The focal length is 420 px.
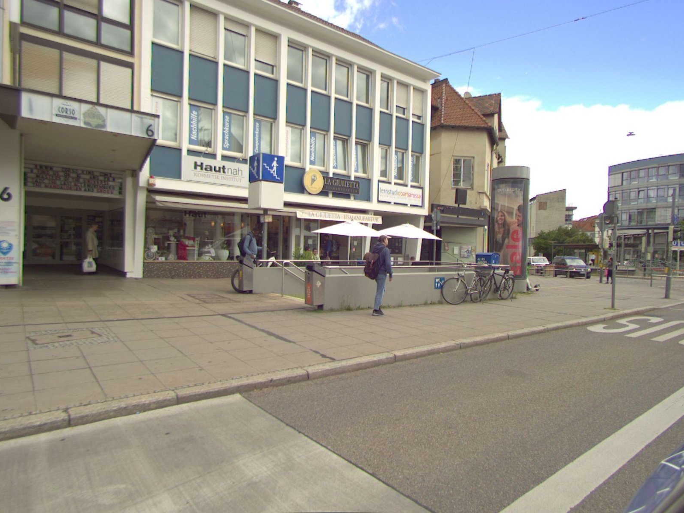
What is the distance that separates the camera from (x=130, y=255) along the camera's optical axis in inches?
538

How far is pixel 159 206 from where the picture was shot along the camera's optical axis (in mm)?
15073

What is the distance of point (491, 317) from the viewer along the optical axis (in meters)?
9.09

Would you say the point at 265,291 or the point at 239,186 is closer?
the point at 265,291

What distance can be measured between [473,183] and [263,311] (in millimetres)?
20068

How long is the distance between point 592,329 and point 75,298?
10.4m

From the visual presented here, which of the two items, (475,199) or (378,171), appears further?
(475,199)

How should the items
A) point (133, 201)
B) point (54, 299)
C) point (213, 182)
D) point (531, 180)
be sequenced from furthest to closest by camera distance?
1. point (531, 180)
2. point (213, 182)
3. point (133, 201)
4. point (54, 299)

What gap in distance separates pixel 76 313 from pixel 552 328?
871cm

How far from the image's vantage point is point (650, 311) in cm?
1210

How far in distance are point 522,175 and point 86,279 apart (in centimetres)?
1537

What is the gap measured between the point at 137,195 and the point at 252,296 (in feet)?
19.8

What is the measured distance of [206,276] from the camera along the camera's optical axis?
15052 millimetres

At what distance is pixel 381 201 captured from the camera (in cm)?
1970

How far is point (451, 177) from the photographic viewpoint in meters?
25.1

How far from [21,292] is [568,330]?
432 inches

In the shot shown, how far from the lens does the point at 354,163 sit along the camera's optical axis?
18.8m

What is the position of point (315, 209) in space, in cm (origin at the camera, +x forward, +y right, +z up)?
(1670, -104, 178)

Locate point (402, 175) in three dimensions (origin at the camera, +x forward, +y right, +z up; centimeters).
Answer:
(2154, 308, 397)

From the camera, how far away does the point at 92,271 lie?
13.6 m

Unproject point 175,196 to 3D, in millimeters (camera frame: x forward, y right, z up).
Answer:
(13485, -5342, 1864)

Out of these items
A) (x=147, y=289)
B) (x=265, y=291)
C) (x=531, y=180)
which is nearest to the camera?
(x=147, y=289)

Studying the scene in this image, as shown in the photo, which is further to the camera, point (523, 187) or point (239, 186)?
point (523, 187)
